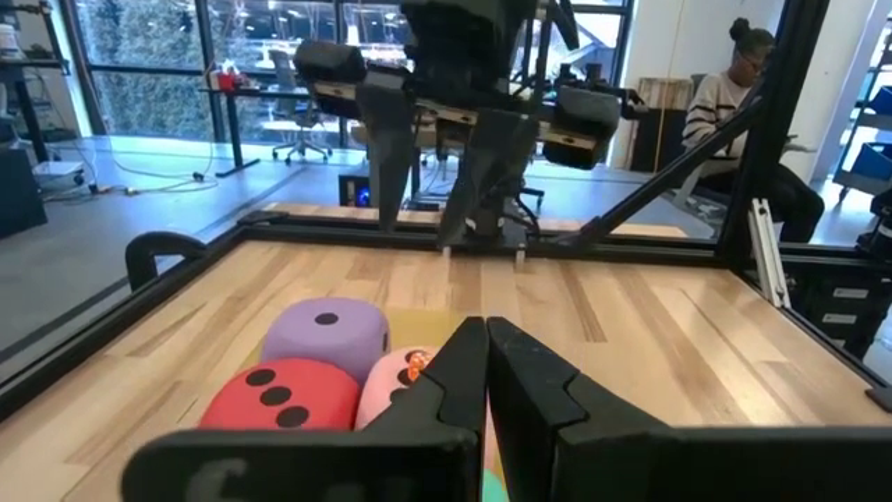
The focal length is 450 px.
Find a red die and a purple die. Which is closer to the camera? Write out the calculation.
Red die: pixel (293, 392), depth ~ 25.9 cm
Purple die: pixel (329, 329), depth ~ 32.2 cm
Depths: 25.9 < 32.2
Closer: red die
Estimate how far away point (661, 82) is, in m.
3.751
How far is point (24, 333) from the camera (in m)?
1.834
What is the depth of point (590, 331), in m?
0.488
